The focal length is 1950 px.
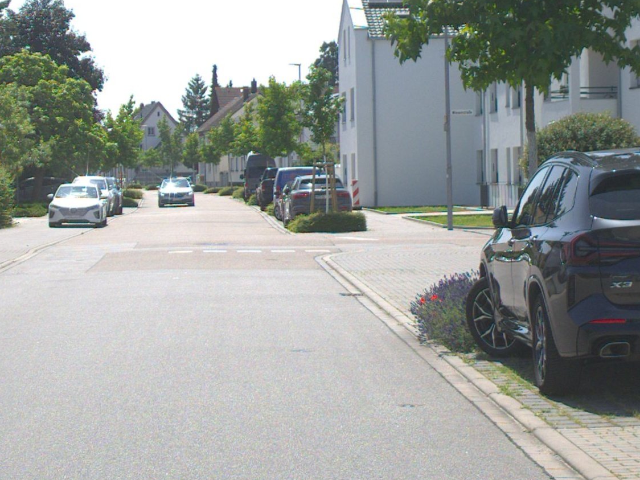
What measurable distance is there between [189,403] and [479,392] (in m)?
2.34

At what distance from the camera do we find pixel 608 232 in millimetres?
12876

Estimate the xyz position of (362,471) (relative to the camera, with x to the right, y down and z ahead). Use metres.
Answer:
(0.23, 1.24, 10.56)

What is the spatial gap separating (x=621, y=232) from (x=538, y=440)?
1727 mm

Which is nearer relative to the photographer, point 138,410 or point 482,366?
point 138,410

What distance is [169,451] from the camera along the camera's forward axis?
36.7 feet

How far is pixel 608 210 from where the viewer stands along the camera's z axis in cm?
1296

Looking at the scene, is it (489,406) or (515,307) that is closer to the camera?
(489,406)

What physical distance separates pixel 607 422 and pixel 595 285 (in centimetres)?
89

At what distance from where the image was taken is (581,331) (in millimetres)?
12779

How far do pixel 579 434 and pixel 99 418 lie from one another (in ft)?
10.2

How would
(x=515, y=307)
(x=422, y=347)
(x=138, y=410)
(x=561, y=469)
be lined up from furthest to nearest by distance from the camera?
(x=422, y=347), (x=515, y=307), (x=138, y=410), (x=561, y=469)

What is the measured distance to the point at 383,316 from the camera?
22845mm

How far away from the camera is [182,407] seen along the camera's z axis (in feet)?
44.4

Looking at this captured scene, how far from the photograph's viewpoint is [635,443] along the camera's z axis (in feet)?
37.8

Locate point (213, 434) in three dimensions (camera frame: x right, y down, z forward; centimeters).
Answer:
(-66, 119, 1205)

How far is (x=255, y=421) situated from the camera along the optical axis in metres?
12.7

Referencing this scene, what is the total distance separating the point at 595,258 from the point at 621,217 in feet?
1.03

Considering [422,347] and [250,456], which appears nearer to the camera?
[250,456]

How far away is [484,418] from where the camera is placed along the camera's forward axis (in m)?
12.8

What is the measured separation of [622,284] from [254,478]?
11.6 feet

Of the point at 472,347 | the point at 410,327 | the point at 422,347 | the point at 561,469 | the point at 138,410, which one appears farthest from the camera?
the point at 410,327

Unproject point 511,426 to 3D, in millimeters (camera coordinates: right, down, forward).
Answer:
(1228, 1186, 12596)
